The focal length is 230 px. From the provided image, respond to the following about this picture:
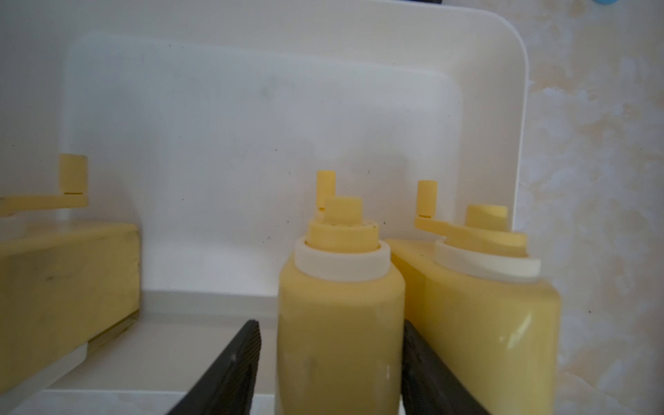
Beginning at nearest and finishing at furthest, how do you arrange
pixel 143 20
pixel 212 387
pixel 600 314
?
1. pixel 212 387
2. pixel 143 20
3. pixel 600 314

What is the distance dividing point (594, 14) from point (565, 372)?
235mm

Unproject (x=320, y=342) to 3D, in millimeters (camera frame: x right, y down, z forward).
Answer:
(-3, 38, 67)

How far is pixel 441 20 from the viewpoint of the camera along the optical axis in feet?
0.389

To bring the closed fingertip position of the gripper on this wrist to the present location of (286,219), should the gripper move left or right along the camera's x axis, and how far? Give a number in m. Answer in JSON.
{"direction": "left", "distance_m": 0.027}

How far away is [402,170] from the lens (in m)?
0.152

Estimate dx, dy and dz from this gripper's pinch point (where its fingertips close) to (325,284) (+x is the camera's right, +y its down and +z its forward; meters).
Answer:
(-0.001, -0.027, -0.024)

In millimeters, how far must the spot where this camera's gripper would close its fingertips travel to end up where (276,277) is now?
64

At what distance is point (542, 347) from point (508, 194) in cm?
7.0

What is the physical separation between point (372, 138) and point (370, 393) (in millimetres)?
124

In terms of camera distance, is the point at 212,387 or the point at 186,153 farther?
the point at 186,153

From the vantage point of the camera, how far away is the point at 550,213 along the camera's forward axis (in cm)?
16.1

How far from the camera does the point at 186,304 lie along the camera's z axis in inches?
5.80

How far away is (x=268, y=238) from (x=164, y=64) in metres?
0.118

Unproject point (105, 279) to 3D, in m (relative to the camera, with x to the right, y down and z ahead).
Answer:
(-0.115, 0.037, 0.120)

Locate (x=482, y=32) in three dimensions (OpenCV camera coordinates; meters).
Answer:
(0.079, -0.082, 0.120)

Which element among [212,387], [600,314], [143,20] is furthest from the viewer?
[600,314]

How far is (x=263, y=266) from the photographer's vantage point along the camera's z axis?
0.148 metres

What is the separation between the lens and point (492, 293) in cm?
7.3

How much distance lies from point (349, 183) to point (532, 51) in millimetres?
152

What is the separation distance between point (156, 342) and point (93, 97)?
143 mm

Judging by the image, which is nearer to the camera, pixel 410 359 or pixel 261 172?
pixel 410 359

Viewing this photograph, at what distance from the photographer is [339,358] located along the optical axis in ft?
0.220

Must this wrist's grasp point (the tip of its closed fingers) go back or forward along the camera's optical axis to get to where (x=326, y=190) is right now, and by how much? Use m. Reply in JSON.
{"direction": "forward", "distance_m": 0.050}

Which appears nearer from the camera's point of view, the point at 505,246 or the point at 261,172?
the point at 505,246

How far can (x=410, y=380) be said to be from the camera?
7.9 centimetres

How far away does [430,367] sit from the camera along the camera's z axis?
7.0 centimetres
